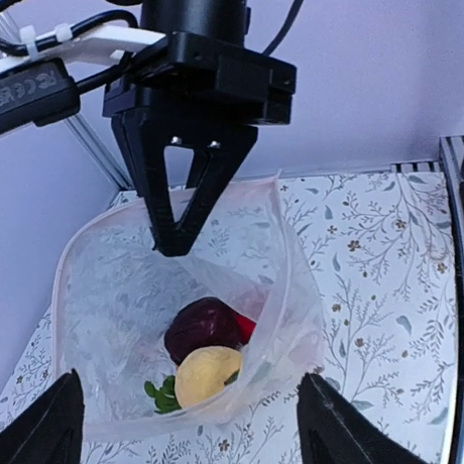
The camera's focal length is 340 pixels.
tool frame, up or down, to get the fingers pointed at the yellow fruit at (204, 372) Shift down.
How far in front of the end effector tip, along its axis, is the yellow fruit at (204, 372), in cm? I'd say 15.2 centimetres.
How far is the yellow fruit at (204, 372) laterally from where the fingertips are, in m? Estimate: 0.014 metres to the right.
